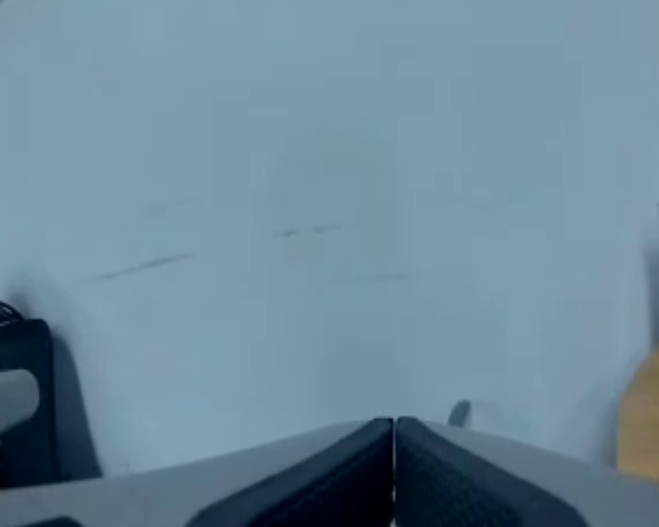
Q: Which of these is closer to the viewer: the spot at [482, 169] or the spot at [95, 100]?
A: spot at [482, 169]
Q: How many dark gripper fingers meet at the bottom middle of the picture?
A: Two
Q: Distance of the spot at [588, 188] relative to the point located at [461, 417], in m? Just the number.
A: 0.491
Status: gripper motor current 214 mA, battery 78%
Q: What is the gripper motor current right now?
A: 214 mA
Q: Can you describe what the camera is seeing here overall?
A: The view shows a mostly bare, pale bluish surface with a few faint dark streaks on it. A gripper with two dark, pointed fingers reaches in from the bottom. Partly visible at the edges are a black object on the left and a tan or yellowish object on the right.
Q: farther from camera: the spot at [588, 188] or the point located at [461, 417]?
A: point located at [461, 417]
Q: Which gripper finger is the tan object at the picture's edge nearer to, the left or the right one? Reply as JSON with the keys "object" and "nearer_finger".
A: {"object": "tan object", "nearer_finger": "right"}
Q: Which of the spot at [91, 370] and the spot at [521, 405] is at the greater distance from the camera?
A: spot at [91, 370]
